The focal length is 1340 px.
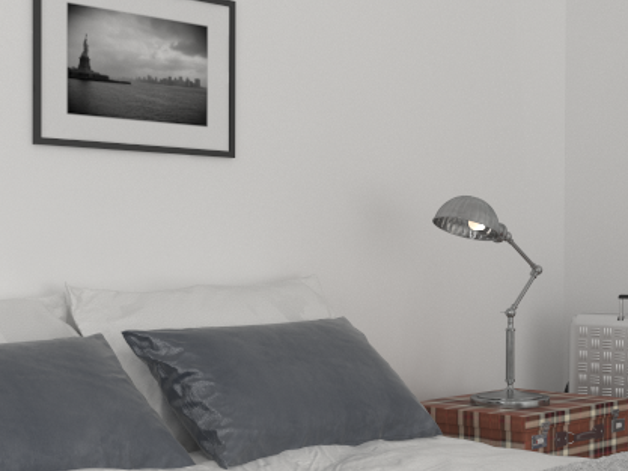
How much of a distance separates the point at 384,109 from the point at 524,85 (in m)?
0.87

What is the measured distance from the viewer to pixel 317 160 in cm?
448

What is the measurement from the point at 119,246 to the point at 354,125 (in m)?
1.08

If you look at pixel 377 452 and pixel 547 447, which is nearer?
pixel 377 452

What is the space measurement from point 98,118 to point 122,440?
1.13 m

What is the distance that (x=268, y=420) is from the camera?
3.36 meters

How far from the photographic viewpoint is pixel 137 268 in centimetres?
395

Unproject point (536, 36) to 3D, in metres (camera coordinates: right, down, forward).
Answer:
(0.91, -0.81, 5.41)

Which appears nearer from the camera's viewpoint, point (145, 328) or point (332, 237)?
point (145, 328)

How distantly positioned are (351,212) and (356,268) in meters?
0.19

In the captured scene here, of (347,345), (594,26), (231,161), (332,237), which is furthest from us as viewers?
(594,26)

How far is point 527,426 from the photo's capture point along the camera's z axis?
4141mm

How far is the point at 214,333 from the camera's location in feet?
11.6

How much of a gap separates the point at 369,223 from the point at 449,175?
0.48 metres

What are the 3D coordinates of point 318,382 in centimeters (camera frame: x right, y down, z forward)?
(1, 39, 355)

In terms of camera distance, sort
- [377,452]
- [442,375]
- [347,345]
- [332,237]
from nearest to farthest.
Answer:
1. [377,452]
2. [347,345]
3. [332,237]
4. [442,375]

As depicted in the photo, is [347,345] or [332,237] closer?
[347,345]

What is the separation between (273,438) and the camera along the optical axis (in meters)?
3.37

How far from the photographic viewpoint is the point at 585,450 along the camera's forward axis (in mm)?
4393

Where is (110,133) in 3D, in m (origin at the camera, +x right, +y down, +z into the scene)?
(-0.57, -0.29, 3.87)

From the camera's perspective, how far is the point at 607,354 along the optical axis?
198 inches

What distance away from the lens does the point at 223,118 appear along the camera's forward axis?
4.18 meters

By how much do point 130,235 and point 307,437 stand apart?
0.87 metres
